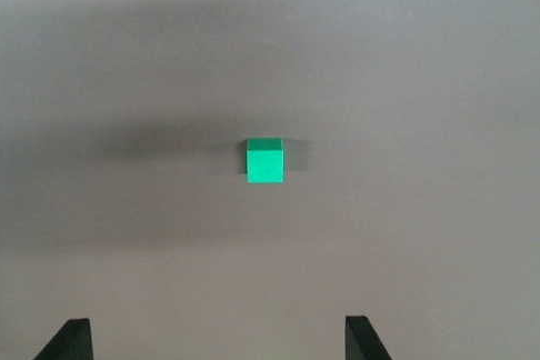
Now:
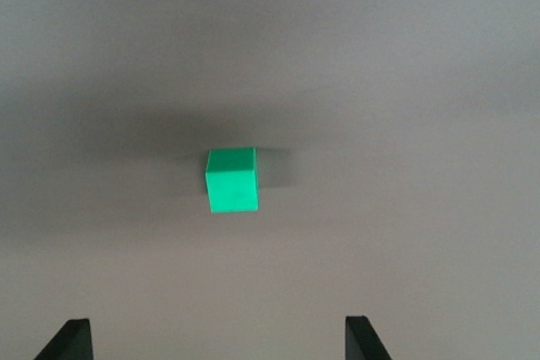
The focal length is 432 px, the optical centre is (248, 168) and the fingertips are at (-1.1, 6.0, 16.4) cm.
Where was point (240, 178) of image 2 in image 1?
[272, 156]
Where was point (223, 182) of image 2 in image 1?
[259, 159]
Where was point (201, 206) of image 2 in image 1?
[236, 182]
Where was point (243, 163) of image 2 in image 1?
[275, 146]
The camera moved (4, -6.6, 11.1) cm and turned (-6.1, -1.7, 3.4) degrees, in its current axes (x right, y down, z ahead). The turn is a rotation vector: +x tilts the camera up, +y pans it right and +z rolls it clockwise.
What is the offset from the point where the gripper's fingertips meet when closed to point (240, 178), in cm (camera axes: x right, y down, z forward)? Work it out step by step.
In image 1: (272, 156)
Lens distortion: small
Corrected for the turn = (272, 156) rotated by (6.1, 1.7, -3.4) degrees = (283, 108)
Parallax in y = 108 - 178 = -70 px
Pixels from centre = 108 - 168 = -60 px
Depth = (focal length * move down - pixels from centre * move ahead) / parallax = (432 * (-6.6) - (-60) * 11.1) / (-70) = (-2851.2 - (-666)) / (-70) = -2185.2 / (-70) = 31.2 cm
Right of the camera = (x - centre x) * depth / focal length = (240 - 248) * 31.2 / 432 = -0.6 cm
Down from the camera = (y - centre y) * depth / focal length = (178 - 168) * 31.2 / 432 = 0.7 cm
From the fingertips = (right, down, depth) - fingertips = (-0.6, 0.7, 31.2) - (-1.1, 6.0, 16.4) = (0.5, -5.3, 14.8) cm
Between the fingers? no
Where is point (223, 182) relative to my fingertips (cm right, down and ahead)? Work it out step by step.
In image 1: (259, 159)
Lens distortion: small
Corrected for the turn = (259, 159) rotated by (6.1, 1.7, -3.4) degrees = (270, 112)
Parallax in y = 112 - 182 = -70 px
Pixels from centre = 112 - 168 = -56 px
Depth = (focal length * move down - pixels from centre * move ahead) / parallax = (432 * (-6.6) - (-56) * 11.1) / (-70) = (-2851.2 - (-621.6)) / (-70) = -2229.6 / (-70) = 31.9 cm
Right of the camera = (x - centre x) * depth / focal length = (223 - 248) * 31.9 / 432 = -1.8 cm
Down from the camera = (y - centre y) * depth / focal length = (182 - 168) * 31.9 / 432 = 1.0 cm
From the fingertips = (right, down, depth) - fingertips = (-1.8, 1.0, 31.9) - (-1.1, 6.0, 16.4) = (-0.7, -5.0, 15.5) cm
Between the fingers? no
